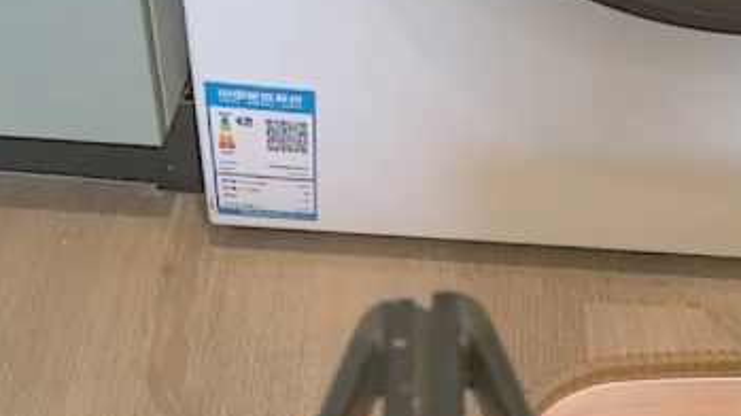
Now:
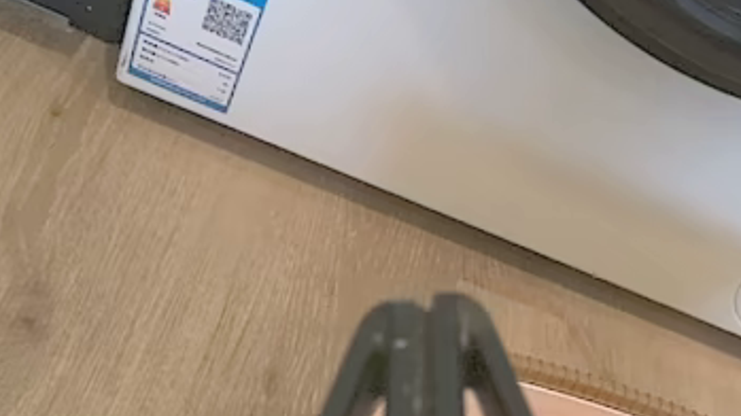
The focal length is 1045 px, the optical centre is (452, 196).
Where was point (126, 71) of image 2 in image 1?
[217, 212]
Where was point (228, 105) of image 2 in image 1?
[315, 211]
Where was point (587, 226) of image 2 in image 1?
[692, 210]
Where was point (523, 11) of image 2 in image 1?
[549, 30]
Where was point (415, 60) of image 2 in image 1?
[468, 111]
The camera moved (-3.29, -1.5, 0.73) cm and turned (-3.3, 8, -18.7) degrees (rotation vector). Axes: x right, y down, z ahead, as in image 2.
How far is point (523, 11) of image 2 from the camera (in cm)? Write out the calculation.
Match in image 1: (549, 30)
Lens distortion: small
With the camera's turn undone = (549, 30) rotated by (3.3, -8, 18.7) degrees = (464, -13)
Disparity in x = 464 - 523 = -59 px
Pixels from centre = 464 - 452 = 12 px
Depth = (focal length * move right - pixels from centre * move ahead) / disparity = (1045 * (-3.29) - 12 * 0.73) / (-59) = (-3438.05 - 8.76) / (-59) = -3446.81 / (-59) = 58.4 cm
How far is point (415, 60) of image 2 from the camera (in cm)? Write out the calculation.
Match in image 1: (468, 111)
Lens distortion: small
With the camera's turn undone = (468, 111) rotated by (3.3, -8, 18.7) degrees = (360, 36)
Disparity in x = 360 - 415 = -55 px
Pixels from centre = 360 - 452 = -92 px
Depth = (focal length * move right - pixels from centre * move ahead) / disparity = (1045 * (-3.29) - (-92) * 0.73) / (-55) = (-3438.05 - (-67.16)) / (-55) = -3370.89 / (-55) = 61.3 cm
